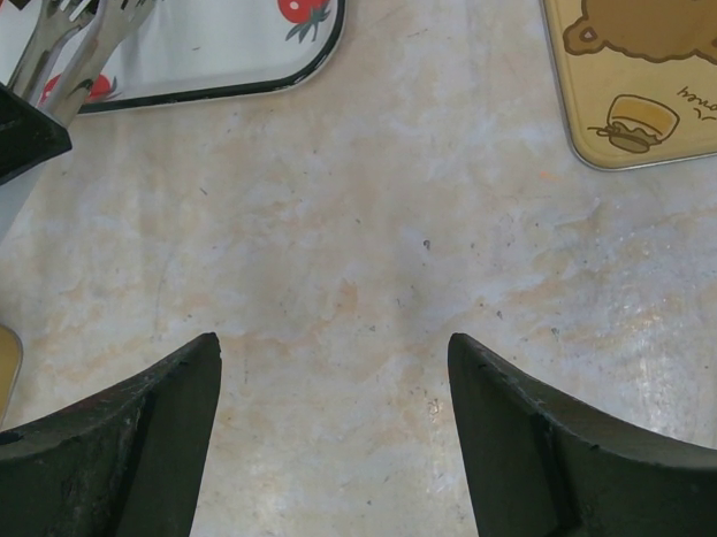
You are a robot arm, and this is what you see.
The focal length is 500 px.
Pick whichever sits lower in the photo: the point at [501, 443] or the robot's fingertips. the point at [501, 443]
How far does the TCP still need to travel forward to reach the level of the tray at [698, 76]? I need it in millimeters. roughly 148 mm
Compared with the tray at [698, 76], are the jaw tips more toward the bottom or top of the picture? bottom
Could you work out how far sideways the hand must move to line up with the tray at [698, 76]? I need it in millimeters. right 175 mm
